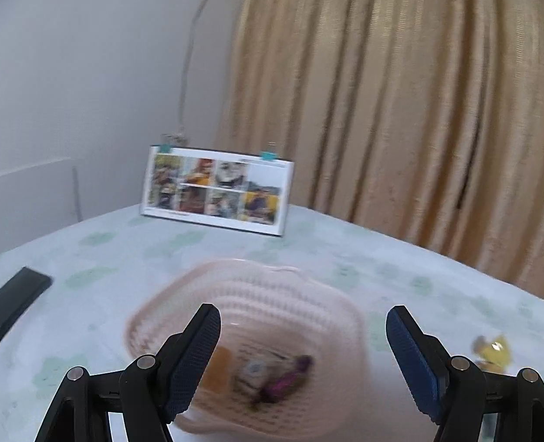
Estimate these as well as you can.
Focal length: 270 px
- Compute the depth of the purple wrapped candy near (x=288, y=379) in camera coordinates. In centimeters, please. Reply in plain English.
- The distance between the lens and the purple wrapped candy near (x=288, y=379) is 19.9 cm.
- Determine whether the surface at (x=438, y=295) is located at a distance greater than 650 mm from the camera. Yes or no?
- no
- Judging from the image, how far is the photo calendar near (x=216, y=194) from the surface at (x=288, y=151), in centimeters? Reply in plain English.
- The actual distance between the photo calendar near (x=216, y=194) and the surface at (x=288, y=151) is close to 60.0 cm.
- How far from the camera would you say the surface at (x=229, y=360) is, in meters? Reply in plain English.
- Looking through the camera, the surface at (x=229, y=360) is about 0.216 m away.
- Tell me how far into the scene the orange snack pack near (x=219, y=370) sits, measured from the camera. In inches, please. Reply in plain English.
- The distance between the lens and the orange snack pack near (x=219, y=370) is 7.7 in.
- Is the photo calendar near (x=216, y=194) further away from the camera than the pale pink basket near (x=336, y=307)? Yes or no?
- yes
